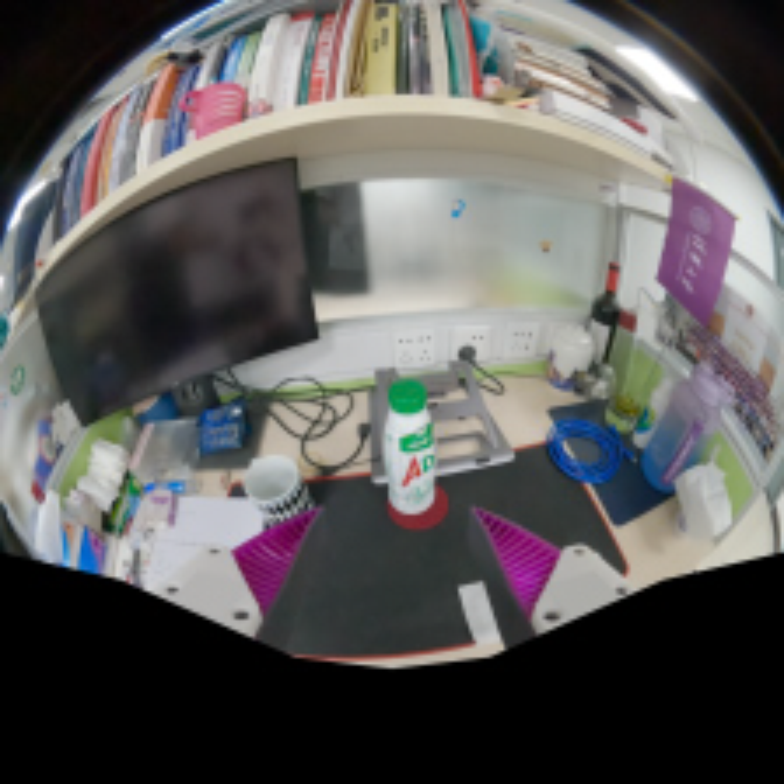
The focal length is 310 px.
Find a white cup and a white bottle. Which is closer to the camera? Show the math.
White cup: pixel (274, 484), depth ≈ 39.1 cm
White bottle: pixel (411, 449), depth ≈ 32.8 cm
Depths: 32.8 < 39.1
Closer: white bottle
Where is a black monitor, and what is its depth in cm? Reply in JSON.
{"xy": [208, 274], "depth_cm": 36.9}
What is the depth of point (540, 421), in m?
0.530
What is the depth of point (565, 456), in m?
0.438
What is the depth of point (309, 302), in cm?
47.0
